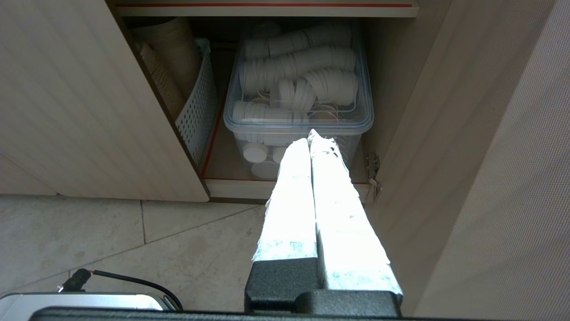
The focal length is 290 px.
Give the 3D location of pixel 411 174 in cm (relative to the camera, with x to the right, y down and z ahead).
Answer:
(20.3, 1.9, 46.1)

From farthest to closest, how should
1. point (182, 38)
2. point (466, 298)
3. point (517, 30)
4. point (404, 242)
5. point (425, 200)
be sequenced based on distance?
point (182, 38), point (404, 242), point (425, 200), point (466, 298), point (517, 30)

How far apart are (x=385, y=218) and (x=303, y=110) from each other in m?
0.289

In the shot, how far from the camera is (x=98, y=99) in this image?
46.4 centimetres

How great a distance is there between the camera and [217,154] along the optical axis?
2.686 ft

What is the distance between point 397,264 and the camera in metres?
0.536

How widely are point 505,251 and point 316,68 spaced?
53.4 cm

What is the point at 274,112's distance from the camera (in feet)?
1.990

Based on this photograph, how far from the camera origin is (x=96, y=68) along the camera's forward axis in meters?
0.411

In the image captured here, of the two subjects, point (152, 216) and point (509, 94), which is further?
point (152, 216)

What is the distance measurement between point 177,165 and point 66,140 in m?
0.216

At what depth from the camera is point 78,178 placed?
27.41 inches

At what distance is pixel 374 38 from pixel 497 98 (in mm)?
451

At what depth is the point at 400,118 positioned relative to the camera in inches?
19.61

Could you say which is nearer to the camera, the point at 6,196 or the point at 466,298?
the point at 466,298

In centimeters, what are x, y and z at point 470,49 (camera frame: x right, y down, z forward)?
(19.7, -12.0, 30.0)

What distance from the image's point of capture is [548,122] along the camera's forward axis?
0.218 m
